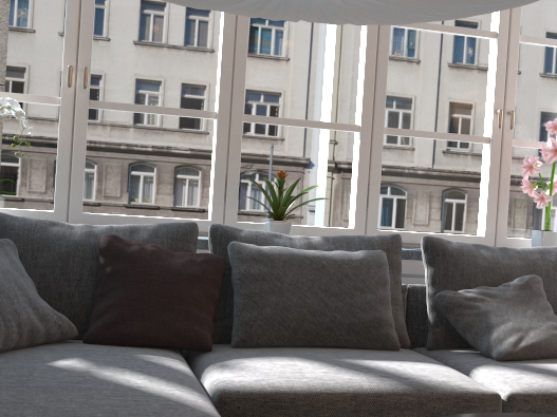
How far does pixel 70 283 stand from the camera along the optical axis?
3517 mm

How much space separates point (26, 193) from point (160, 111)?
188 ft

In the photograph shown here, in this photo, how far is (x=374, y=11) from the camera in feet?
7.17

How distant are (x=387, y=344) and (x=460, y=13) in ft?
5.62

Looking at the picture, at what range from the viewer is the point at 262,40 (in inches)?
2296

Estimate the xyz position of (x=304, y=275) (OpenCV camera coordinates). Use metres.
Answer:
(0.10, 0.26, 3.63)

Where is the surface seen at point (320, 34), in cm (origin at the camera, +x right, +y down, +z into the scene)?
(263, -1073, 5770)

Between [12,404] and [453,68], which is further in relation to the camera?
[453,68]

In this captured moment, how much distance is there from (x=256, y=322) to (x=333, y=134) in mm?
52097

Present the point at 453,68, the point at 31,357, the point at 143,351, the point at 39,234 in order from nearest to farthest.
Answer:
the point at 31,357 < the point at 143,351 < the point at 39,234 < the point at 453,68

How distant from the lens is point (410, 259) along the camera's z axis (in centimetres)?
422

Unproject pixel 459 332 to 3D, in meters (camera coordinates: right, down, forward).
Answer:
(0.72, 0.50, 3.69)

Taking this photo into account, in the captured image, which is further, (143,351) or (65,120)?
(65,120)

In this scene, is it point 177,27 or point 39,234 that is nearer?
point 39,234

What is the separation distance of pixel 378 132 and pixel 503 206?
0.76 meters

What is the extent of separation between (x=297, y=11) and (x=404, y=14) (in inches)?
10.3

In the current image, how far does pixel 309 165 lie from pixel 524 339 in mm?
54251

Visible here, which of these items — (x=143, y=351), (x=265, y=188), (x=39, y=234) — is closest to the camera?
(x=143, y=351)

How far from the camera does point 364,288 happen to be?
3.65 meters

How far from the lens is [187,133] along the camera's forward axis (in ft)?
194

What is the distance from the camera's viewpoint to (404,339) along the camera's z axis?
149 inches

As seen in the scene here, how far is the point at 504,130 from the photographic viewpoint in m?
4.65

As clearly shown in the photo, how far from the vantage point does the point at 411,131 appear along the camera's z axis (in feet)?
15.0
